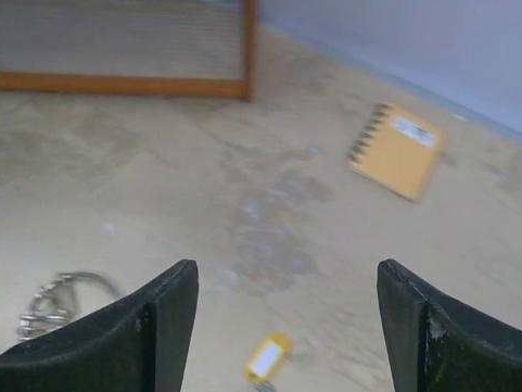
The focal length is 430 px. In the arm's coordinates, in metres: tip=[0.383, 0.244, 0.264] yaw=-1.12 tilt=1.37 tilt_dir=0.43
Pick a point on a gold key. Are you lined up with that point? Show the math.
Gold key: pixel (267, 358)
Where the gripper would land if lowered vertically: (258, 370)
Gap right in the image ≈ 0.007 m
Gap up in the image ≈ 0.010 m
Image right, in the arm's axes = (cos(yaw), sin(yaw)) = (cos(-1.12), sin(-1.12)) = (0.436, -0.900)
Image up, in the arm's axes = (-sin(yaw), cos(yaw)) = (0.900, 0.436)
Move = gap right × image right + gap up × image up = 0.007 × (0.436, -0.900) + 0.010 × (0.900, 0.436) = (0.012, -0.002) m
Target = tip + move = (0.383, 0.244) + (0.012, -0.002) = (0.395, 0.242) m
Length of the move = √(0.012² + (-0.002)²) = 0.012 m
Lined up (within 0.02 m)? 0.012 < 0.02, so yes
